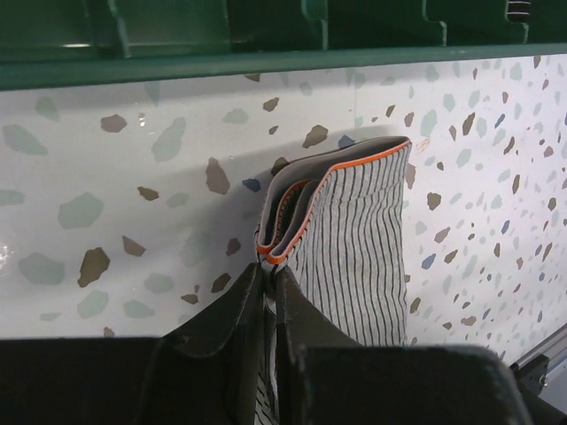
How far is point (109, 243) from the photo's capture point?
0.544 ft

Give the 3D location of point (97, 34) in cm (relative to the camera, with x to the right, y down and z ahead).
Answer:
(-7.8, -7.4, 13.9)

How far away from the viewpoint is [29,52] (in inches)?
5.16

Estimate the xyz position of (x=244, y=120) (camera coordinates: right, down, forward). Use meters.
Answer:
(-0.024, -0.051, 0.184)

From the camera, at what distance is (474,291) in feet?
1.185

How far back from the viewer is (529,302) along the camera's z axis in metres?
0.444

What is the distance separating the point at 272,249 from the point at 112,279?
89mm

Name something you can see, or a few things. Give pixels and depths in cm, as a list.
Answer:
- underwear (354, 230): 23.3 cm

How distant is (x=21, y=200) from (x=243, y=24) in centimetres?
12.1

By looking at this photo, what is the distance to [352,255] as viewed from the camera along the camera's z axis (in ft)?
0.782

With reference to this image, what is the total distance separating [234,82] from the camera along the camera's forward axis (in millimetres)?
176

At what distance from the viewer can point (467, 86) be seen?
270mm

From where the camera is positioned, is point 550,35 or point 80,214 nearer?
point 80,214

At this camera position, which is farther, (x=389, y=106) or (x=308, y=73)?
(x=389, y=106)

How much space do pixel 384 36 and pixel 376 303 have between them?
0.611ft

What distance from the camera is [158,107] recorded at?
0.161 metres

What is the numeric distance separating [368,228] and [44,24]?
20.3cm

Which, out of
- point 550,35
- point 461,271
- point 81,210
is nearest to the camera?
point 81,210
